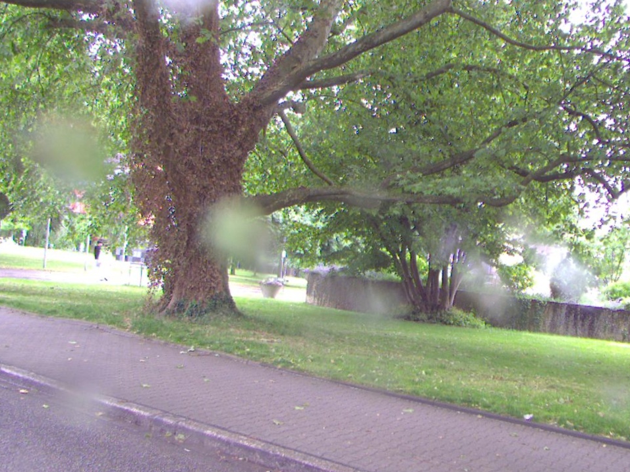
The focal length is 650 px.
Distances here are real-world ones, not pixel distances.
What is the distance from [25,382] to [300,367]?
3.55m

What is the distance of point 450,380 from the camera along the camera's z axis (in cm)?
910

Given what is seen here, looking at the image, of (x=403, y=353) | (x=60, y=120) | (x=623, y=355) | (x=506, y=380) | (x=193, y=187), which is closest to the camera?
(x=506, y=380)

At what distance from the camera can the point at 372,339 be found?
1496 cm

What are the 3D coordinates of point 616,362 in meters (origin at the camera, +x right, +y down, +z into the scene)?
(7.43, 2.97, 15.03)

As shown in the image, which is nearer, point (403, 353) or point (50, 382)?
point (50, 382)

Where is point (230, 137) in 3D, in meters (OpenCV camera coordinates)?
(-1.70, -1.93, 14.18)

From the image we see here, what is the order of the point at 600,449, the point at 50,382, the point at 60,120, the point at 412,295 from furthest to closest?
the point at 412,295
the point at 60,120
the point at 50,382
the point at 600,449

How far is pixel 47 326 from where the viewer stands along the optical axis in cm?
1248

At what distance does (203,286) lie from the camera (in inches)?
545

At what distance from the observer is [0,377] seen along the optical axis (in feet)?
27.5

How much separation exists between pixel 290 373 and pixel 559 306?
60.3ft

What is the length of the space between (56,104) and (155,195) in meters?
8.95

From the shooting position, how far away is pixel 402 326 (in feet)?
71.7

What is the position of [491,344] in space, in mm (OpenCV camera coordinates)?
(4784, 2822, 17039)

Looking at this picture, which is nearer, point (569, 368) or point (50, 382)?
point (50, 382)

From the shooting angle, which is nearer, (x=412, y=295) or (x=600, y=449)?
(x=600, y=449)

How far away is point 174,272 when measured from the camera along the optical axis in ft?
45.8

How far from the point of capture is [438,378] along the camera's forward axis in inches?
360

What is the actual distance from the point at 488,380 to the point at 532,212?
7973 mm

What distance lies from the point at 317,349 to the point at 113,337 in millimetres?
3531

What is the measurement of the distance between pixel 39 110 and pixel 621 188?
15845mm

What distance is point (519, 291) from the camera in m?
26.8
